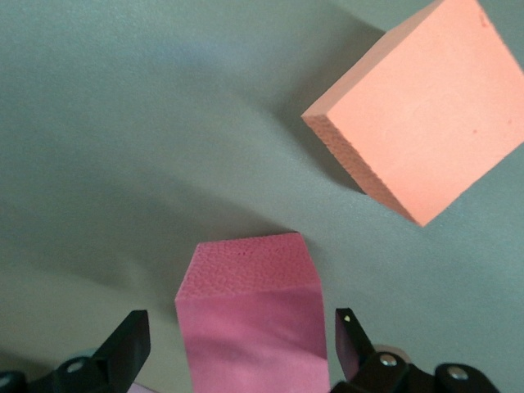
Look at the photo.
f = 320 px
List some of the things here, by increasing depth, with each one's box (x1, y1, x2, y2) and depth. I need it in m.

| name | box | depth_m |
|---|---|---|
| pink foam block | [303, 0, 524, 226] | 0.113 |
| pink foam block | [175, 233, 329, 393] | 0.127 |

